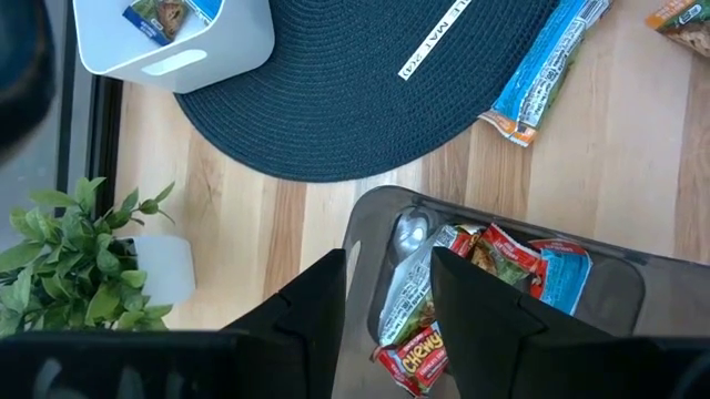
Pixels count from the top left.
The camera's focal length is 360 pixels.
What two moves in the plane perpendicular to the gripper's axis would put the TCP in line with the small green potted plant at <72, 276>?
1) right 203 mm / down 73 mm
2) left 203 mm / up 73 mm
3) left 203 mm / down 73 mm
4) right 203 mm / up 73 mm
3
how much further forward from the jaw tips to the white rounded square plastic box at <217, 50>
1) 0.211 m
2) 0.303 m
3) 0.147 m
1
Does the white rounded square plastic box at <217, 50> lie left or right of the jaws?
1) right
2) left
2
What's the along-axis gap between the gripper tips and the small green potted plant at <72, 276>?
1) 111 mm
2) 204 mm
1
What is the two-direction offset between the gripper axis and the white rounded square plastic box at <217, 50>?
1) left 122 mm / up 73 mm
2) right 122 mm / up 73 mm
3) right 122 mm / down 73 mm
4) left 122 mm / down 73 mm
1
